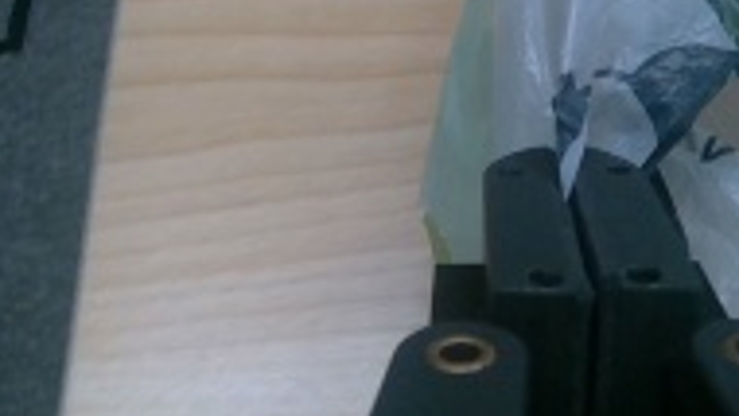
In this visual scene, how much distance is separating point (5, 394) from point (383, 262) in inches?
30.91

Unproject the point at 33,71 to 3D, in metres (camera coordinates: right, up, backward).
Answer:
(-0.376, 0.155, -0.996)

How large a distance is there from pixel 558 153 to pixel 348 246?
8.4cm

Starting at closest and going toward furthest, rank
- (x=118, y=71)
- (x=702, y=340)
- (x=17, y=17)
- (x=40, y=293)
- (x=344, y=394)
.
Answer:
(x=702, y=340), (x=344, y=394), (x=118, y=71), (x=40, y=293), (x=17, y=17)

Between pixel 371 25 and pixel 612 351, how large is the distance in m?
0.139

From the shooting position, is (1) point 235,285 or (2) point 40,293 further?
(2) point 40,293

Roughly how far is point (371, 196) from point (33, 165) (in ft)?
2.780

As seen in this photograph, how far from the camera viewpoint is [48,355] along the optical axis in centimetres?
87.0

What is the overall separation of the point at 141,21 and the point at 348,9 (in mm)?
50

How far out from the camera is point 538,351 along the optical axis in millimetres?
77

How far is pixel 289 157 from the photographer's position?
0.623 feet

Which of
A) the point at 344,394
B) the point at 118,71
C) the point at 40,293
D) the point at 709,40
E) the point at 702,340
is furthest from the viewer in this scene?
the point at 40,293

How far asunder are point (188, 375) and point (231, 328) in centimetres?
1.2

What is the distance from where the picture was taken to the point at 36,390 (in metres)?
0.859

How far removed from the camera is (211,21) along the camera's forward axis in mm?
207

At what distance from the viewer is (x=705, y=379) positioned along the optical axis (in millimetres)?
67

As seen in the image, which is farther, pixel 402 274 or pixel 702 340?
pixel 402 274

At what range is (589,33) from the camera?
104mm

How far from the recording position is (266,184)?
18.8cm

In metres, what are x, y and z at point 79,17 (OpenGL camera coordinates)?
(-0.334, 0.224, -1.020)

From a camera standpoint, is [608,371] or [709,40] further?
[709,40]

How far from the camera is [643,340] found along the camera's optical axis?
0.252 ft

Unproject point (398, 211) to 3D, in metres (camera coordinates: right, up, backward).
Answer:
(0.007, -0.001, -0.182)
